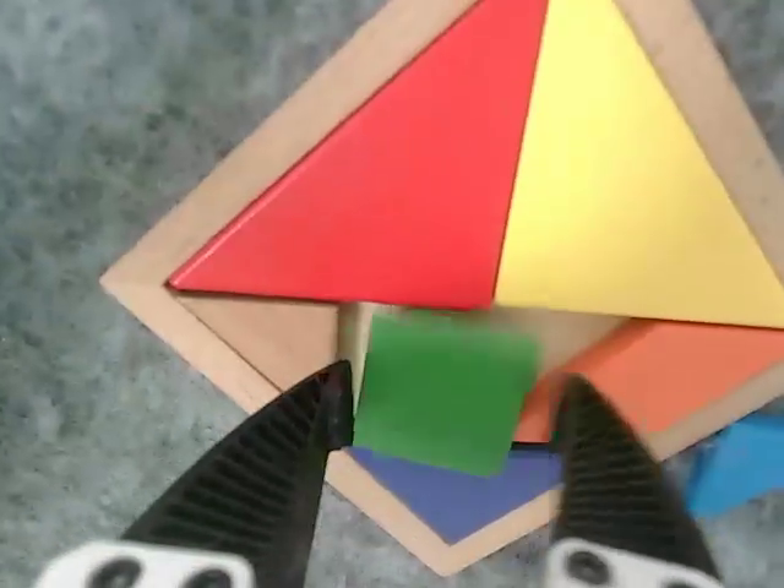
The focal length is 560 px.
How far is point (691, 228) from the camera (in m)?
0.115
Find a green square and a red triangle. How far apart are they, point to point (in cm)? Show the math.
Green square: pixel (447, 380), depth ≈ 12.3 cm
Red triangle: pixel (390, 213), depth ≈ 11.3 cm
Gap in the image plane ≈ 3.8 cm
Depth gap = 12.3 - 11.3 = 1.0 cm
Distance = √(gap in the image plane² + depth gap²) = √(3.8² + 1.0²) = 3.9 cm
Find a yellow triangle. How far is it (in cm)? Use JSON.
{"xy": [627, 227], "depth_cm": 11.5}
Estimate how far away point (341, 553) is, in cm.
17.0
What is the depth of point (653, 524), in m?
0.083
